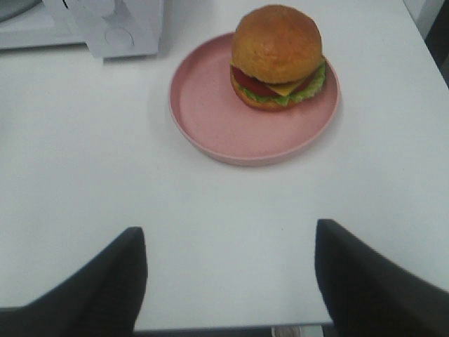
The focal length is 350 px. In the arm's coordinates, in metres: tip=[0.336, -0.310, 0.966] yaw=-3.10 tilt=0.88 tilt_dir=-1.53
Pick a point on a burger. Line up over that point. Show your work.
Burger: pixel (278, 56)
Going straight down, the gripper lands at: (218, 315)
Gap right in the picture ≈ 0.062 m
Gap up in the picture ≈ 0.247 m
Picture right, in the arm's axes = (cos(yaw), sin(yaw)) = (cos(-3.10), sin(-3.10)) = (-0.999, -0.042)
Picture up, in the arm's axes = (-sin(yaw), cos(yaw)) = (0.042, -0.999)
Move = gap right · picture right + gap up · picture up = 0.062 · (-0.999, -0.042) + 0.247 · (0.042, -0.999) = (-0.052, -0.249) m
New position = tip + move = (0.336, -0.310) + (-0.052, -0.249) = (0.284, -0.559) m
Length of the move = √((-0.052)² + (-0.249)²) = 0.254 m
Lined up to begin with (within 0.02 m)? 0.254 ≥ 0.02, so no
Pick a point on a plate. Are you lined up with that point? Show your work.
Plate: pixel (210, 112)
Going straight down, the gripper lands at: (218, 315)
Gap right in the picture ≈ -0.010 m
Gap up in the picture ≈ 0.237 m
Picture right, in the arm's axes = (cos(yaw), sin(yaw)) = (cos(-3.10), sin(-3.10)) = (-0.999, -0.042)
Picture up, in the arm's axes = (-sin(yaw), cos(yaw)) = (0.042, -0.999)
Move = gap right · picture right + gap up · picture up = -0.010 · (-0.999, -0.042) + 0.237 · (0.042, -0.999) = (0.020, -0.236) m
New position = tip + move = (0.336, -0.310) + (0.020, -0.236) = (0.356, -0.546) m
Length of the move = √(0.020² + (-0.236)²) = 0.237 m
Lined up (within 0.02 m)? 0.237 ≥ 0.02, so no
